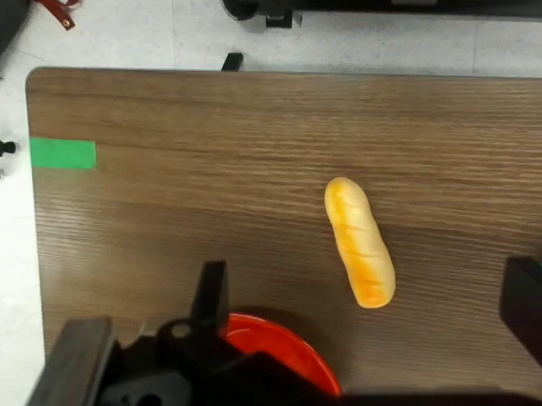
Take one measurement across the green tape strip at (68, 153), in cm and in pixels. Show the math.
True size ≈ 5.7 cm
Edge pixels: (30, 152), (96, 155)
Size in pixels = sqrt((96 - 30)^2 + (155 - 152)^2) = 66 px
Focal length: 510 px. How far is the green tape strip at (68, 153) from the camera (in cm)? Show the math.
Depth = focal length * true size / size in pixels = 510 * 5.7 / 66 = 44.0 cm
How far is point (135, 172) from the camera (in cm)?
41.1
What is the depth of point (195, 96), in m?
0.387
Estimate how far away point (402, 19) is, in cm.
93.1
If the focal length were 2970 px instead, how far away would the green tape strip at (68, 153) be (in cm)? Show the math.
Depth = focal length * true size / size in pixels = 2970 * 5.7 / 66 = 256.5 cm
